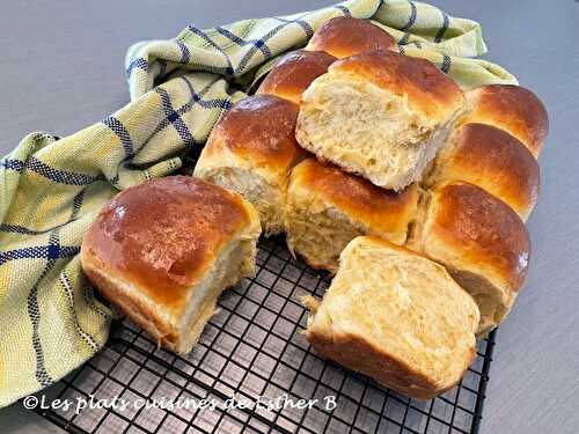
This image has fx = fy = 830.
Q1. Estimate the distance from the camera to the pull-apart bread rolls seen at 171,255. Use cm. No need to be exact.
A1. As far as I can tell, the pull-apart bread rolls seen at 171,255 are 38 centimeters from the camera.

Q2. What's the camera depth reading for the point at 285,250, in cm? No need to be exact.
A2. The depth at the point at 285,250 is 45 centimeters.

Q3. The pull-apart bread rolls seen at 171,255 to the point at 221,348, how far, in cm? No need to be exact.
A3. distance from the pull-apart bread rolls seen at 171,255 to the point at 221,348 is roughly 6 centimeters

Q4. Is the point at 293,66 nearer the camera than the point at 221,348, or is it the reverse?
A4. Comparing the point at 293,66 and the point at 221,348, the smaller distance from the camera belongs to the point at 221,348.

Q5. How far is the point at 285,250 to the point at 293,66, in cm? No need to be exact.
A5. A string stretched from the point at 285,250 to the point at 293,66 would measure 10 centimeters.

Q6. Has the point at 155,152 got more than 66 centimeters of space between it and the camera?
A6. nope

